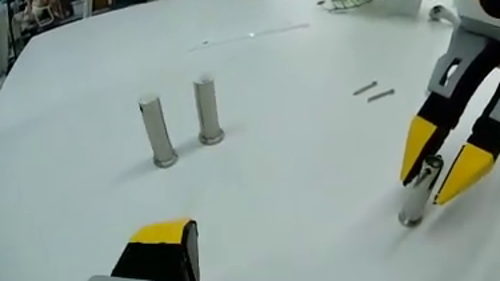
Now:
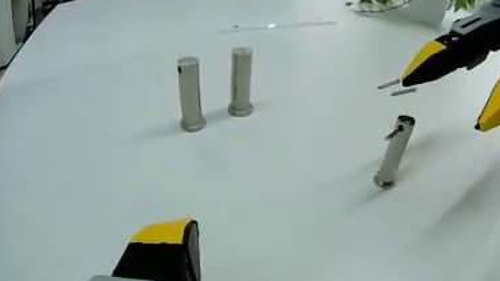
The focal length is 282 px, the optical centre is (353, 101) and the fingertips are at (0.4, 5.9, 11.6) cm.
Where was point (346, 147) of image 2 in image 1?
[324, 164]
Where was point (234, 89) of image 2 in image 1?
[201, 118]
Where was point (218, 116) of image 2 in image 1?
[189, 147]
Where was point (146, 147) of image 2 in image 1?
[122, 188]
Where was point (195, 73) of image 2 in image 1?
[158, 109]
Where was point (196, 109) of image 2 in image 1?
[165, 145]
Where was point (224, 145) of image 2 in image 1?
[199, 176]
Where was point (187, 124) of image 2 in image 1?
[159, 160]
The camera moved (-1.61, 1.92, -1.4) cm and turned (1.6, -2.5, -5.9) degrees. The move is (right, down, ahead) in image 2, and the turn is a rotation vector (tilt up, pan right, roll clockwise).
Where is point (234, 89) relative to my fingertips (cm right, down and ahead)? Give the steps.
Same point in image 1: (201, 118)
Lens distortion: significant, but it mostly cancels in the depth
Without the rotation = (201, 118) rotated by (-1.6, 2.5, 5.9) degrees = (215, 111)
Shift in y = 111 - 89 = 22 px
Pixels from centre = 111 - 101 = 10 px
Depth = (focal length × move down - pixels from centre × move ahead) / shift = (282 × 1.92 - 10 × (-1.4)) / 22 = (541.44 - (-14)) / 22 = 555.44 / 22 = 25.2 cm
Right of the camera ≈ -11.4 cm
Down from the camera ≈ -1.1 cm
From the fingertips = (right, down, depth) - fingertips = (-11.4, -1.1, 25.2) - (0.4, 5.9, 11.6) = (-11.8, -7.0, 13.6) cm
Between the fingers? no
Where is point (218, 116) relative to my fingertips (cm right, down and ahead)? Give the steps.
Same point in image 1: (189, 147)
Lens distortion: too large to triangulate
Depth by eye ≈ 25.2 cm
Right of the camera ≈ -13.2 cm
Down from the camera ≈ 1.5 cm
From the fingertips = (right, down, depth) - fingertips = (-13.2, 1.5, 25.2) - (0.4, 5.9, 11.6) = (-13.6, -4.4, 13.6) cm
Between the fingers? no
